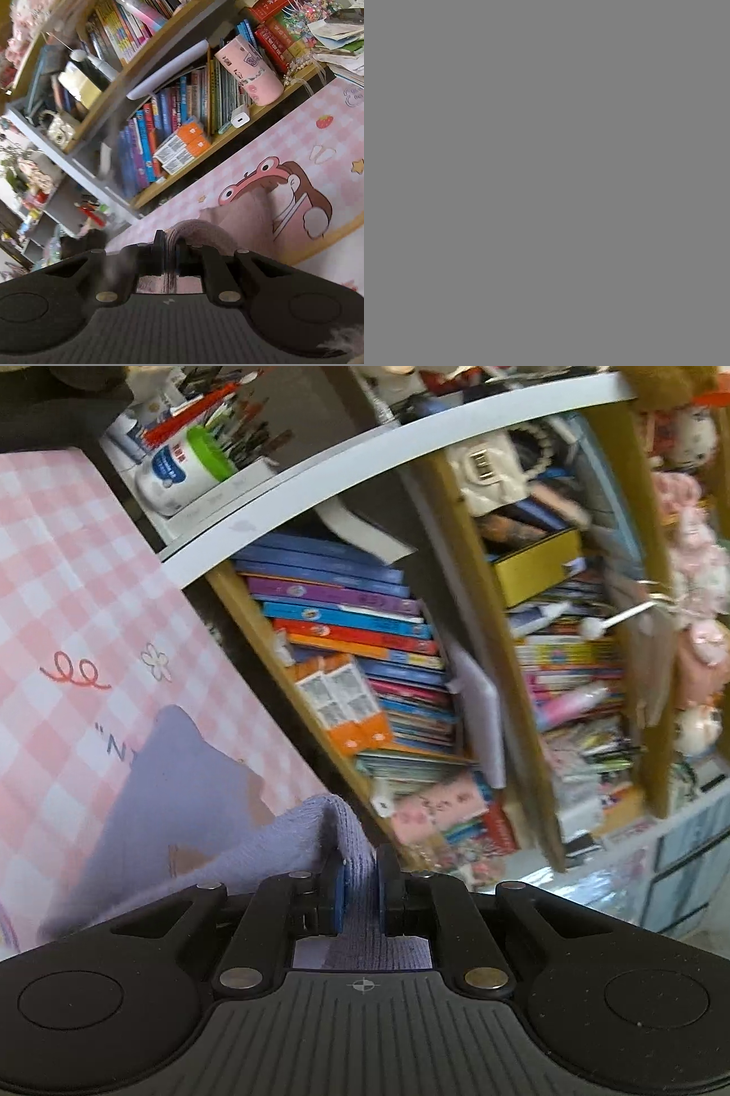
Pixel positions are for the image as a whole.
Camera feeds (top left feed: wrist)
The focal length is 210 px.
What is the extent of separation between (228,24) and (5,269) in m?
3.037

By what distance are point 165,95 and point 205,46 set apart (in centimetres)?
18.7

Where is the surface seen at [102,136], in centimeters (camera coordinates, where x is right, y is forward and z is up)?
(-27.0, 67.1, 15.8)

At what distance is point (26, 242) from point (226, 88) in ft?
4.806

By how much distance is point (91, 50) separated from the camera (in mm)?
455

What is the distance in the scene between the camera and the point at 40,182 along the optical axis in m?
0.646

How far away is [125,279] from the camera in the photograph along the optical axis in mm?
64

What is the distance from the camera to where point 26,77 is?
18.22 inches

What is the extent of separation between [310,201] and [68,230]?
0.967m

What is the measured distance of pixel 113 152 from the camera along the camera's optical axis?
0.612 m

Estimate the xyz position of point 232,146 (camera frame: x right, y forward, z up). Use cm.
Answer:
(13.5, 53.8, 9.5)

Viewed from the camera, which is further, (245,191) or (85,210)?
(85,210)

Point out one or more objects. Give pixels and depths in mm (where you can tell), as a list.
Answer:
- cover (314, 134): 305 mm
- red strawberry (324, 121): 303 mm
- pink-and-brown cartoon frog (284, 192): 287 mm
- yellow star (358, 166)

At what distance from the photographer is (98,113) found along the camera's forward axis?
0.539 m

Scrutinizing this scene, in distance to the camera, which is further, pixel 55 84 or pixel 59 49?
pixel 55 84

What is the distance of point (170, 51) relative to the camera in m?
0.487

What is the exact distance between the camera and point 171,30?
38.8 cm

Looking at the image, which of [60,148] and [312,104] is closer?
[312,104]
